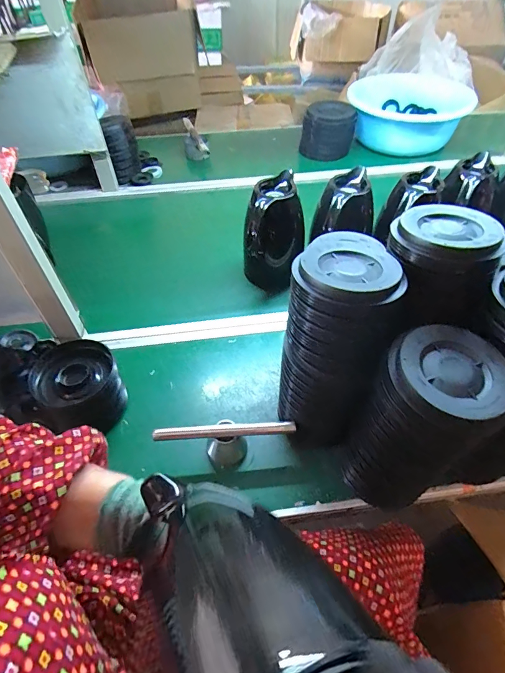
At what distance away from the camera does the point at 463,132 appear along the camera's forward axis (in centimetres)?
119.0

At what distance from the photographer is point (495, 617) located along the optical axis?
49.2 cm

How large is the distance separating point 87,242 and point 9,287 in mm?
445

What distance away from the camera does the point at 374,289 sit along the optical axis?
0.387 meters

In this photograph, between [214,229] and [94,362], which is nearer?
[94,362]

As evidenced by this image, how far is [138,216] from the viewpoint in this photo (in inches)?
43.00

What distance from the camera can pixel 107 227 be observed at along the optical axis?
106.5 cm

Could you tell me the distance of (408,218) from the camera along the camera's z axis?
45.9 centimetres

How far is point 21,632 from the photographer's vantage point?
21.6 centimetres

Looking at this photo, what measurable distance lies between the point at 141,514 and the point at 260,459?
291 mm

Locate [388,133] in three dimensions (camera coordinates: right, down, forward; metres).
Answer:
(0.421, -0.629, 1.191)

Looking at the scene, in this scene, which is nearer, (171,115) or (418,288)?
(418,288)

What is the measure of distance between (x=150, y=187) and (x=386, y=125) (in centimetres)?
73.8

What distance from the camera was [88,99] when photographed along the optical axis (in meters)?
0.835

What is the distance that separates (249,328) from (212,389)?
0.153m

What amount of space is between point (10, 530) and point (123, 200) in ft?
3.099

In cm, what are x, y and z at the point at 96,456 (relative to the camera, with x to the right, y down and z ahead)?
(-14.7, 11.3, 36.2)

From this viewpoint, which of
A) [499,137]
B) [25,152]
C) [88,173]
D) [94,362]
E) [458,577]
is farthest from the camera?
[499,137]

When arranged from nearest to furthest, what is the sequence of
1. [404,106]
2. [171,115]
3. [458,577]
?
1. [458,577]
2. [404,106]
3. [171,115]

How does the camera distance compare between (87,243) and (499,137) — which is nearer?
(87,243)

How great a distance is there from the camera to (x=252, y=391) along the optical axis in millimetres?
660

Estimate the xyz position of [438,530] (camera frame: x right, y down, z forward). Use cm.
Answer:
(38.9, 40.5, 80.3)

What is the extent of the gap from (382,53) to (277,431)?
202.5cm
